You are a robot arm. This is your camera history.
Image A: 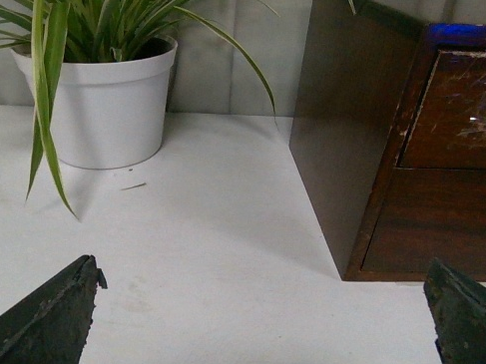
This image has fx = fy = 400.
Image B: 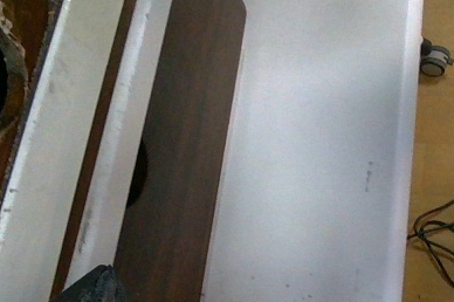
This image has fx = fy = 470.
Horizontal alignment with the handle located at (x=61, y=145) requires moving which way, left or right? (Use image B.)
left
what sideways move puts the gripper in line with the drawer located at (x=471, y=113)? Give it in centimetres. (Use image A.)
14.8 right
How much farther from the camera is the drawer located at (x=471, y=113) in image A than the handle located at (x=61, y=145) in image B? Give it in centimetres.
7.8
